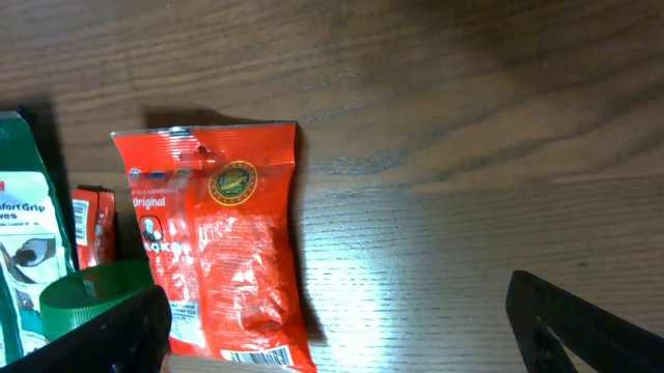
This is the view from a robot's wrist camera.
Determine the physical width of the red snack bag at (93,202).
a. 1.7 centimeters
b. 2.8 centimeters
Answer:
b.
